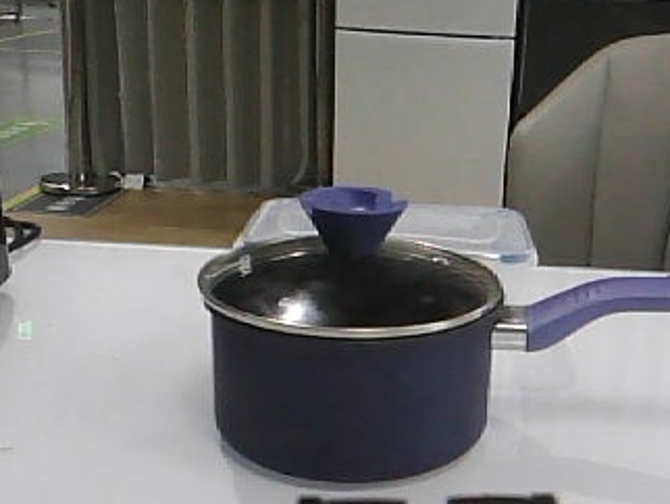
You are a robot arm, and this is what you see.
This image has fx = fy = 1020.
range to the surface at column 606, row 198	1.686 m
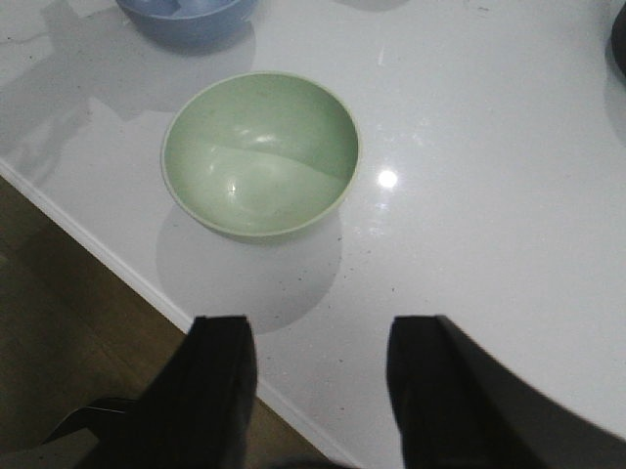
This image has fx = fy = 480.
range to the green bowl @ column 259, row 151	0.381 m
